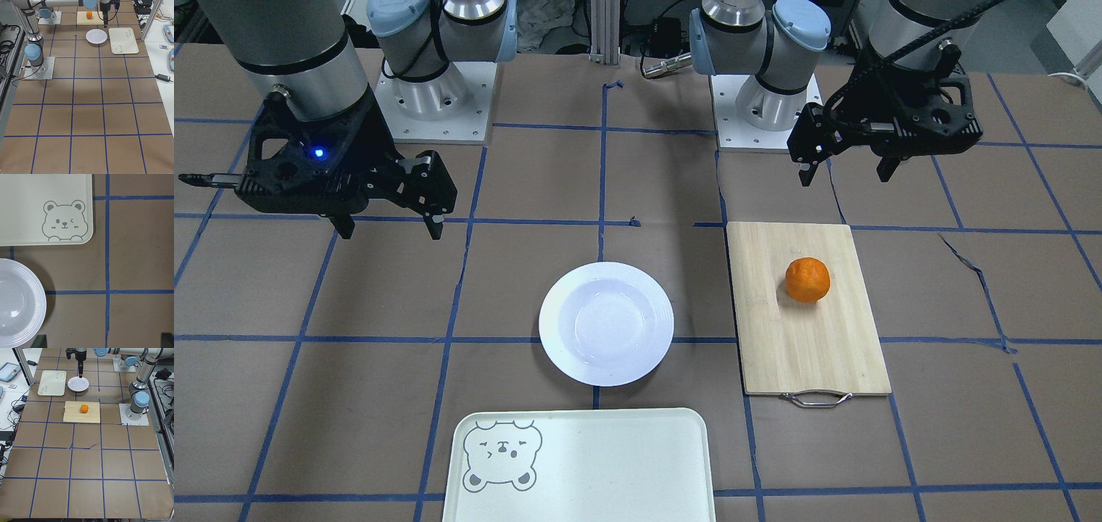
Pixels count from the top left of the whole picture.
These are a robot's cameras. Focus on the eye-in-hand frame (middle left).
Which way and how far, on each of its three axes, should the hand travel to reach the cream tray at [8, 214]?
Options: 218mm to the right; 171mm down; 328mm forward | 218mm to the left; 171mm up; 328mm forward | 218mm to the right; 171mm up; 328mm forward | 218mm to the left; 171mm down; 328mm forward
218mm to the left; 171mm up; 328mm forward
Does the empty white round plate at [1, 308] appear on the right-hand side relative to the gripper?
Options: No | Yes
No
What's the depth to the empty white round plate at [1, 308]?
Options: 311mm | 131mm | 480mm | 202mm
480mm
